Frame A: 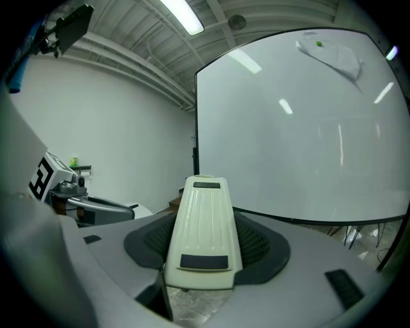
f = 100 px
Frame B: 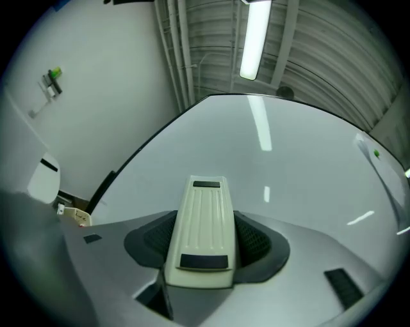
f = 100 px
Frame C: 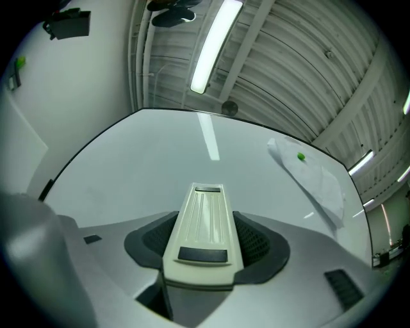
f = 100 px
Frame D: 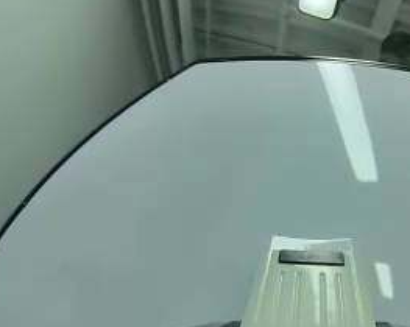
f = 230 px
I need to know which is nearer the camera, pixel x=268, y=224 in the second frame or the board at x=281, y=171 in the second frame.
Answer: pixel x=268, y=224 in the second frame
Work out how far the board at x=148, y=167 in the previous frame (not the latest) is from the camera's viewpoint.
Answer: 186 mm
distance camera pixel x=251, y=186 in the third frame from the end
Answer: 133 mm
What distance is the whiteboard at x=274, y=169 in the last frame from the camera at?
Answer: 207 mm
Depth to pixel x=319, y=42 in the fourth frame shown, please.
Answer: 1408 mm
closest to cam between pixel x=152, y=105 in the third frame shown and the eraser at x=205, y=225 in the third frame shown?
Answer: the eraser at x=205, y=225 in the third frame shown
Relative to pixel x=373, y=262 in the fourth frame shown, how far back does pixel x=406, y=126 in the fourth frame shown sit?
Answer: 78 mm
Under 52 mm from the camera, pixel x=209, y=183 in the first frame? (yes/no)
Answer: no
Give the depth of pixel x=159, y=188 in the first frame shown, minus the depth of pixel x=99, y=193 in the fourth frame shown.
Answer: 1665 mm
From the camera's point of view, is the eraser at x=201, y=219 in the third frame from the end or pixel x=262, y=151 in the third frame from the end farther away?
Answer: pixel x=262, y=151 in the third frame from the end
